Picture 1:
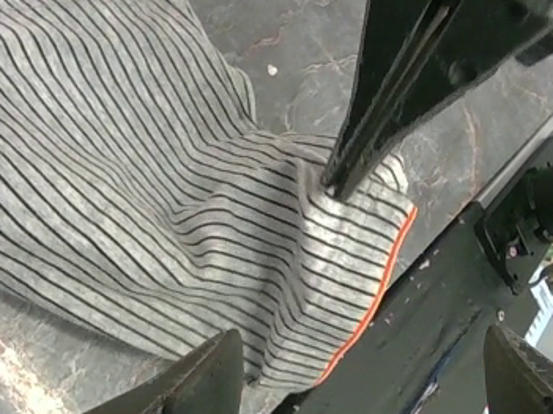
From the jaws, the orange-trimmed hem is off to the right as seen in the photo.
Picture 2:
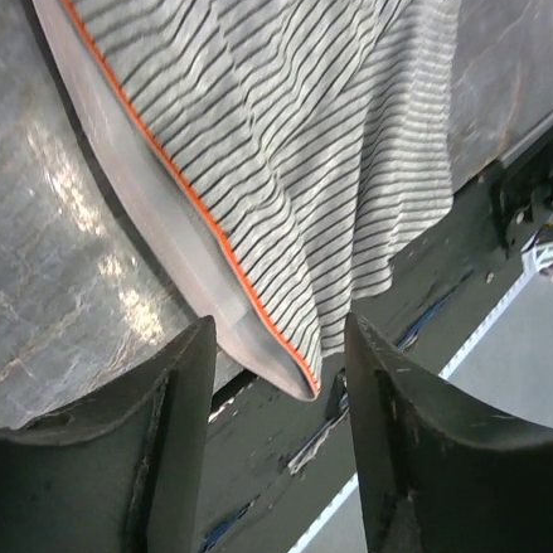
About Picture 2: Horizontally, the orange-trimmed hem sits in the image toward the left.
